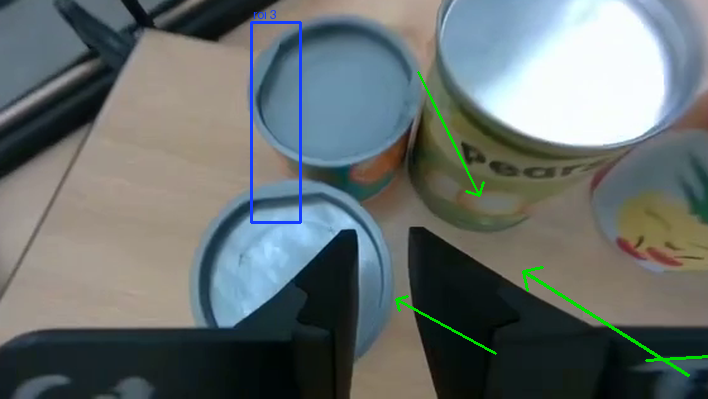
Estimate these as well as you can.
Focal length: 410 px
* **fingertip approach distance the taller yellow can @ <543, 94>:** 0.9 cm
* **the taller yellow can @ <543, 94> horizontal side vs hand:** right
